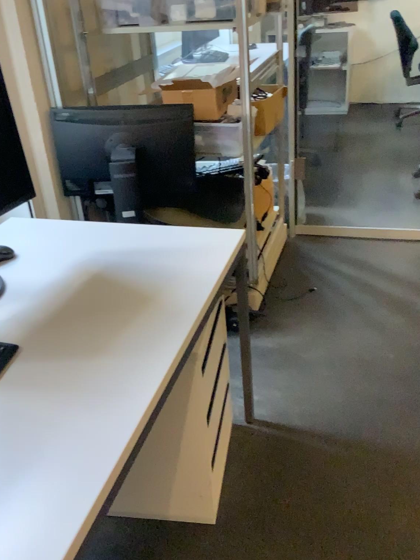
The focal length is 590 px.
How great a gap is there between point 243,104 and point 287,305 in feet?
3.07

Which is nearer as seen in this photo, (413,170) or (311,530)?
(311,530)

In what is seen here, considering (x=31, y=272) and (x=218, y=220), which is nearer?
(x=31, y=272)

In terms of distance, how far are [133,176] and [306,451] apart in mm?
1234

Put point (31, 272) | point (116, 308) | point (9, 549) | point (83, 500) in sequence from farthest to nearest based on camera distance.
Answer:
point (31, 272) → point (116, 308) → point (83, 500) → point (9, 549)

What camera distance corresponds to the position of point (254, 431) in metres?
2.01

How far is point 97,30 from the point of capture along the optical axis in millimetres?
2579

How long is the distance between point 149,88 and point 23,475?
2099mm

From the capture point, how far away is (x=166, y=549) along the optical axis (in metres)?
1.64

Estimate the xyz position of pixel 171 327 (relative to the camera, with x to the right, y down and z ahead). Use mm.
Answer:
(-84, 104, 1295)

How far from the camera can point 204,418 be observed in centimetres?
178

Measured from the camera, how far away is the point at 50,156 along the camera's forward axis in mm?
2351

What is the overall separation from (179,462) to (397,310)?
139cm

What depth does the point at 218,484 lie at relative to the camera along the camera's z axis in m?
1.83

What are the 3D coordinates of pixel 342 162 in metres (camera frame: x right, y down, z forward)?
(0.99, -0.88, 4.36)

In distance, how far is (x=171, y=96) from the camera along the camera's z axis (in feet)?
7.67

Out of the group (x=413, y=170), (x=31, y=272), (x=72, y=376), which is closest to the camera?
(x=72, y=376)

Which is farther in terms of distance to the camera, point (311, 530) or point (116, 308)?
point (311, 530)

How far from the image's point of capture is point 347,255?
10.2 feet

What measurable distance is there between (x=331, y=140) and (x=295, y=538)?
3.74 m

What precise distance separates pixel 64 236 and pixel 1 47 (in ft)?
2.79

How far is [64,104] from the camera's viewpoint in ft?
8.02

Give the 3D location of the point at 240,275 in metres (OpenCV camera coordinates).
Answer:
(0.14, -0.02, 2.72)
